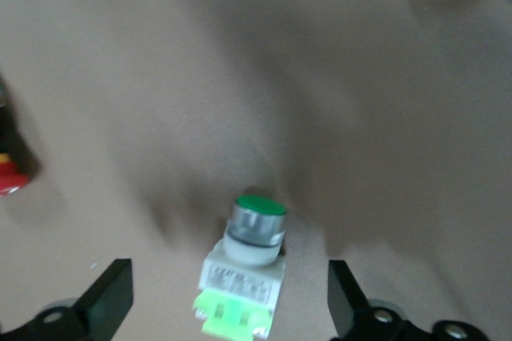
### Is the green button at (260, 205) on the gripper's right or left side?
Right.

